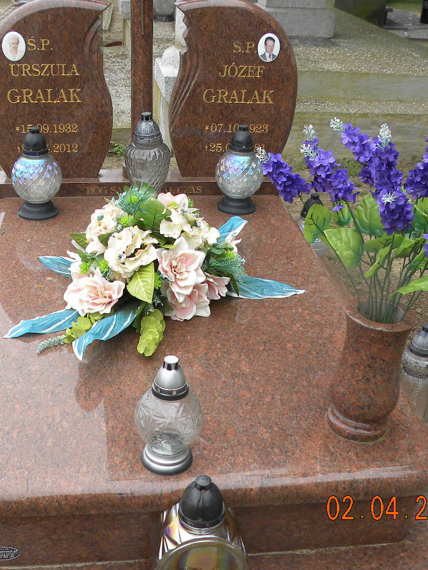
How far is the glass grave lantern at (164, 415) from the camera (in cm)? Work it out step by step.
Edge pixels: (164, 358), (181, 472)
True span ≈ 24.0 cm
Apparent span = √((181 - 164)² + (472 - 358)²) = 115 px
Focal length ≈ 740 px
Distance from the camera = focal length · true span / apparent span = 740 · 24.0 / 115 = 154.4 cm
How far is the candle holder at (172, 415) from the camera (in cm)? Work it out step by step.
Edge pixels: (168, 355), (168, 474)
True span ≈ 24.9 cm
Apparent span = 474 - 355 = 119 px
Distance from the camera = focal length · true span / apparent span = 740 · 24.9 / 119 = 154.8 cm
